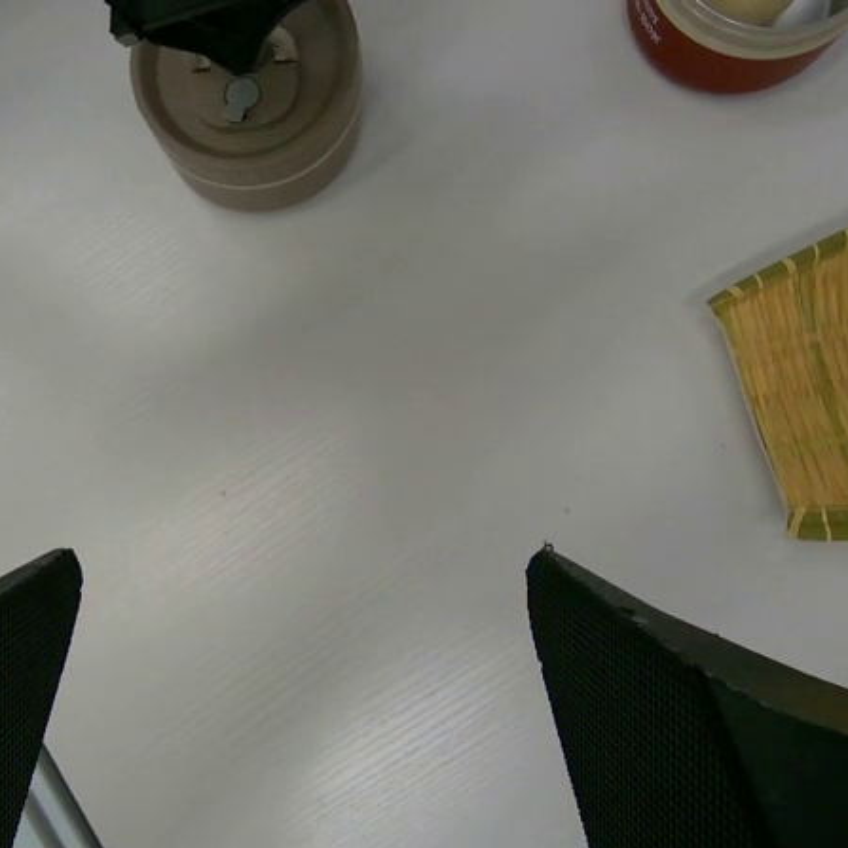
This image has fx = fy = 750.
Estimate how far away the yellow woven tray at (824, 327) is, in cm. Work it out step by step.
True size ≈ 14.6 cm
Edges: (817, 243), (817, 539)
Apparent size = 539 - 243 = 296 px
Depth = focal length · true size / apparent size = 750 · 14.6 / 296 = 37.0 cm
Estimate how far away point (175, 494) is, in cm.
41.1
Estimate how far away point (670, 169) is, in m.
0.405
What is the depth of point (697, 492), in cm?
38.6
